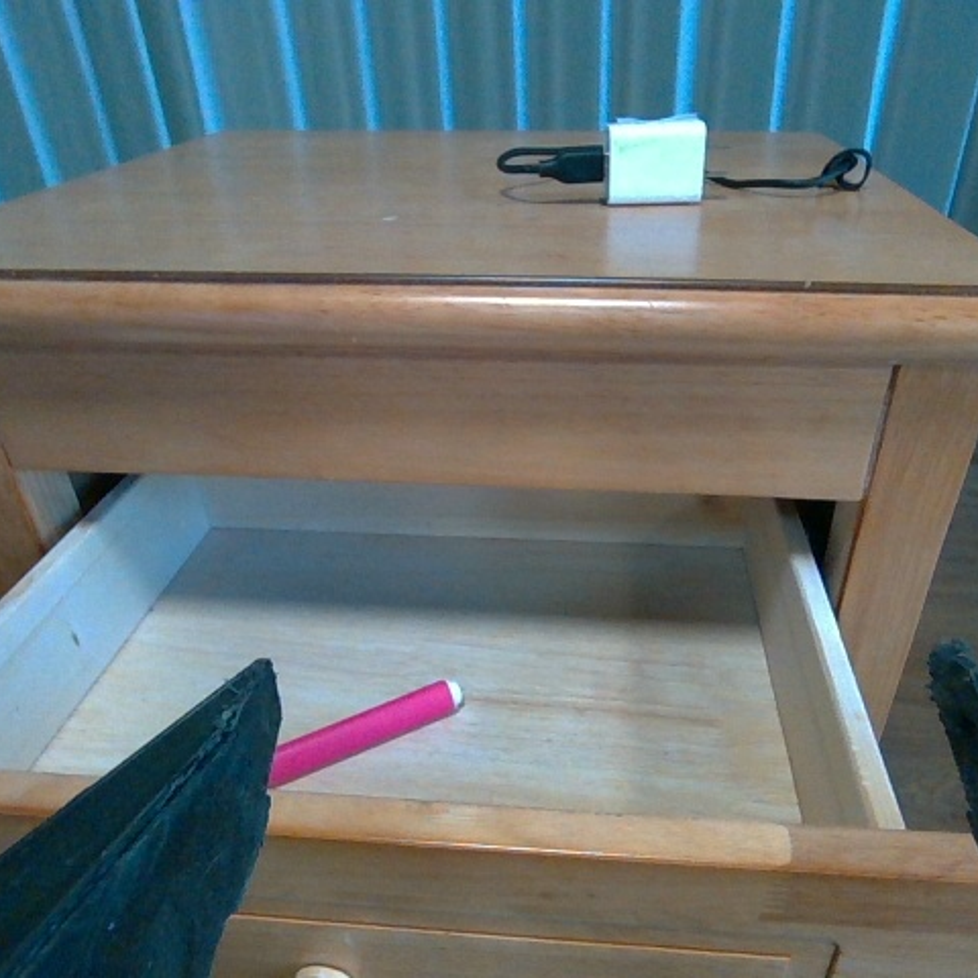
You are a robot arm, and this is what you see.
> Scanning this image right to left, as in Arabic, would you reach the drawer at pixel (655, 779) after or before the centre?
before
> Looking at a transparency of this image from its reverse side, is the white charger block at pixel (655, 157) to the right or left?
left
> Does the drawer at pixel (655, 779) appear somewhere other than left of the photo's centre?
yes
